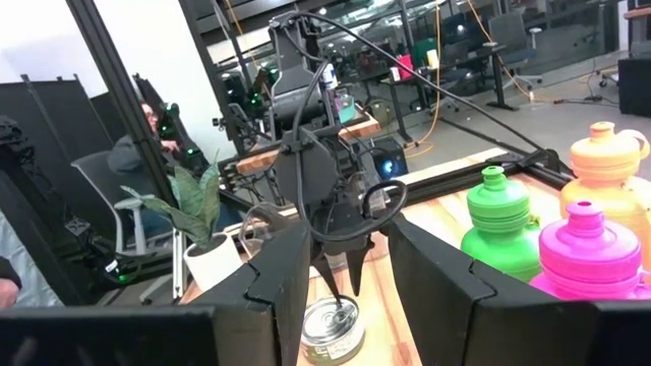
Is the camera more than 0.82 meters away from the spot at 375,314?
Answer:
no
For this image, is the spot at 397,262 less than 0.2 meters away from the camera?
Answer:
yes
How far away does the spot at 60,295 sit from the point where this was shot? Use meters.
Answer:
2.23 meters
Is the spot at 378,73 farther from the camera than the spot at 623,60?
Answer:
yes
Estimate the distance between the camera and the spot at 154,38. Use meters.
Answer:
2.74 meters
